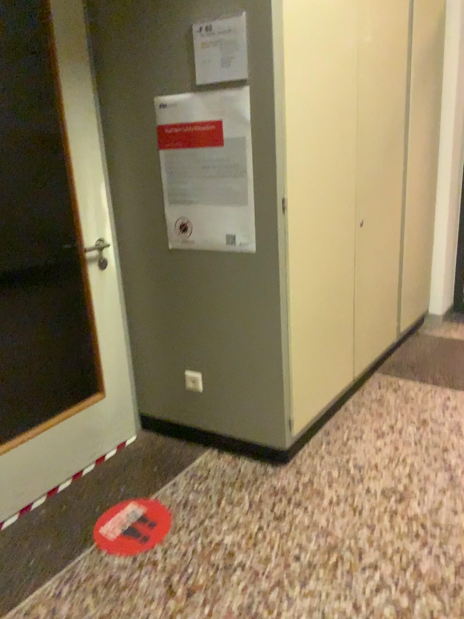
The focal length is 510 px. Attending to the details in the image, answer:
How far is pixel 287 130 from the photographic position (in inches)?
72.1

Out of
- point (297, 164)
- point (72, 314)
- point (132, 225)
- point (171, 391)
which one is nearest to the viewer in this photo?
point (297, 164)

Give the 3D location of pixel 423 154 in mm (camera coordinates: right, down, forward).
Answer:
(1205, -975, 3228)

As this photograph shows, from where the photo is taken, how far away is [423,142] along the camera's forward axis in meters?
3.21

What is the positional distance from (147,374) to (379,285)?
135 cm

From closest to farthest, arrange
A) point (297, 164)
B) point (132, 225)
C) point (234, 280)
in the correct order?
point (297, 164), point (234, 280), point (132, 225)

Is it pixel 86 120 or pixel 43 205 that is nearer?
pixel 86 120

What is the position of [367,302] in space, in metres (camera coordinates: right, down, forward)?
(0.72, -0.04, 2.72)

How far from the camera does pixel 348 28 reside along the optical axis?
212 centimetres

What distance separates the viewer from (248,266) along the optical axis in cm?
201

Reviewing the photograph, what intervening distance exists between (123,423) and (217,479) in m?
0.58

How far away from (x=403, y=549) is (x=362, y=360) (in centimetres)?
116

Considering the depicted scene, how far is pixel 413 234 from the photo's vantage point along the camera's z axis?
3277mm

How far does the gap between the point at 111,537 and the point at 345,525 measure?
87 cm

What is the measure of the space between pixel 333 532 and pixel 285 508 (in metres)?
0.22

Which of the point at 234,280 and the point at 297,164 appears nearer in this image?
the point at 297,164

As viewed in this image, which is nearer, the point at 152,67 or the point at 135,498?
the point at 152,67

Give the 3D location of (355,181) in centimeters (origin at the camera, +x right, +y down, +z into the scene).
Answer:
(58, -60, 240)

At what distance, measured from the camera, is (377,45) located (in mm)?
2385

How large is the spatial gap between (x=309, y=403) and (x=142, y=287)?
3.03ft

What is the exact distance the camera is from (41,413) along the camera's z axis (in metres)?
2.24

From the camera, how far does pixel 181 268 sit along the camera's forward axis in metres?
2.19

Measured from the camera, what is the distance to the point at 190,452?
2.43 meters
